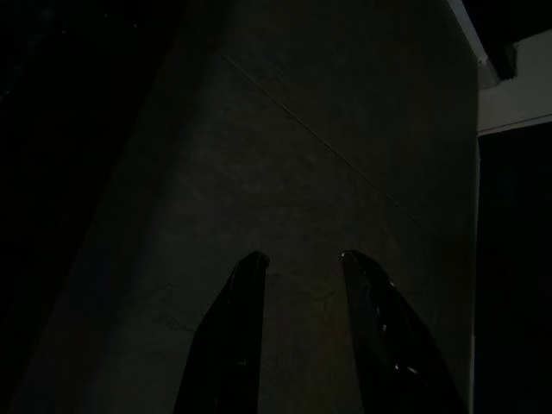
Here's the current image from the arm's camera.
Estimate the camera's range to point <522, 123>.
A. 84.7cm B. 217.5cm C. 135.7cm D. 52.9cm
A
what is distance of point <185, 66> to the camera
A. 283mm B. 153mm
A
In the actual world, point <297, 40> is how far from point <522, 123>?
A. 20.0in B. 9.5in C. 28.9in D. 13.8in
C
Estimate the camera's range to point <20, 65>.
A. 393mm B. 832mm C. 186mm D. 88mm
C
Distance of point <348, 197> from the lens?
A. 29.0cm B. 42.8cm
B
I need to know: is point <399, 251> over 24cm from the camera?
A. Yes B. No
A
